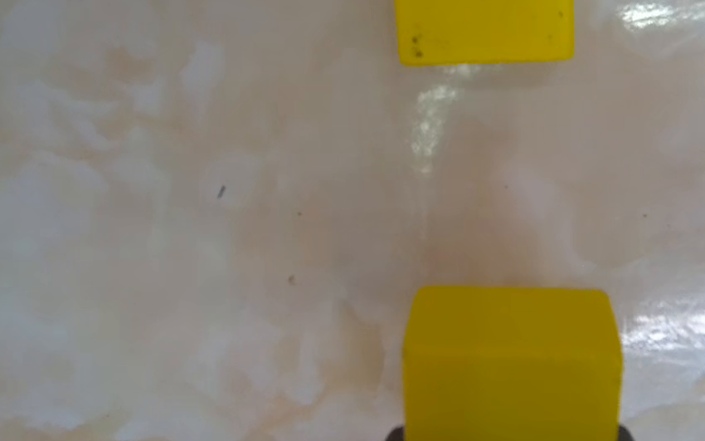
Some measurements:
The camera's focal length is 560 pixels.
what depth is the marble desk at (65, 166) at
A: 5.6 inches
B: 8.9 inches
A
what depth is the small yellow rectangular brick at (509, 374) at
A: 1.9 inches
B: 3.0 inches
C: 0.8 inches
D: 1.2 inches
B
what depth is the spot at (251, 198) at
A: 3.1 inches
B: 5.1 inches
B
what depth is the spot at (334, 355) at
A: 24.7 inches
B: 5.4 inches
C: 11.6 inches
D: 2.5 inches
B
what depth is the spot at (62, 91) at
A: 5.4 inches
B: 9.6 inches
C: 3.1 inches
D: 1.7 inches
A
